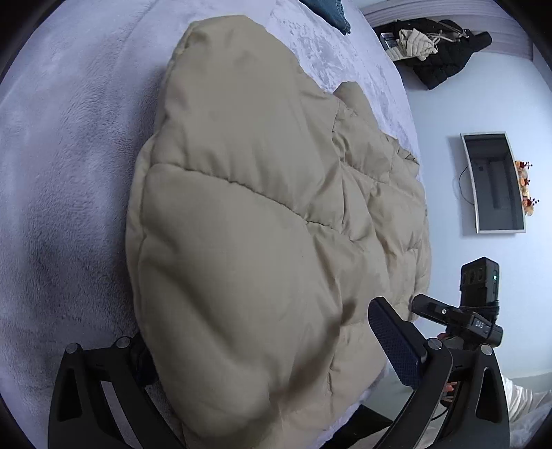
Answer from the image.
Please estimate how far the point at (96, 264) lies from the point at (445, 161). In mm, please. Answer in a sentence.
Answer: As the crow flies, the point at (96, 264) to the point at (445, 161) is 1820 millimetres.
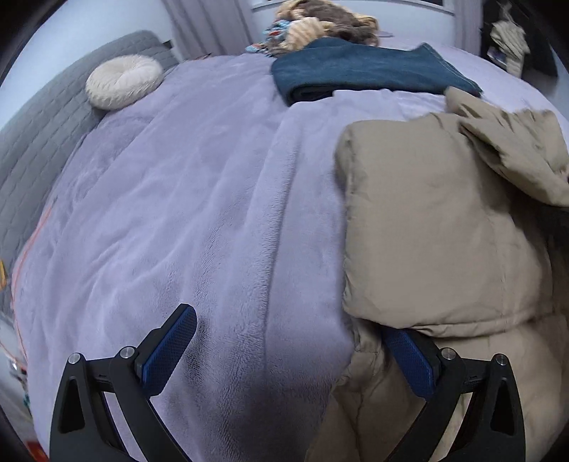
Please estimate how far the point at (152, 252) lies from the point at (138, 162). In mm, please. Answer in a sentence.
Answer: As the crow flies, the point at (152, 252) to the point at (138, 162) is 212 millimetres.
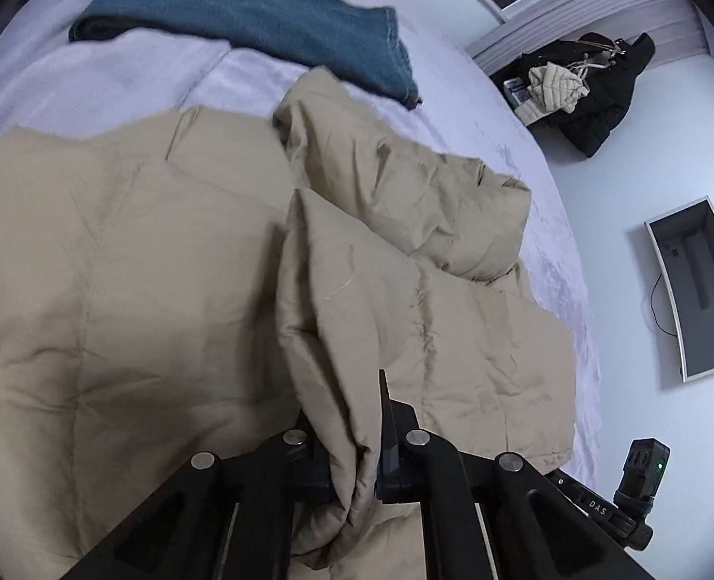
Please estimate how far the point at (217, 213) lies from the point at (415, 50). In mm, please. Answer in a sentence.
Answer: As the crow flies, the point at (217, 213) to the point at (415, 50) is 663 millimetres.
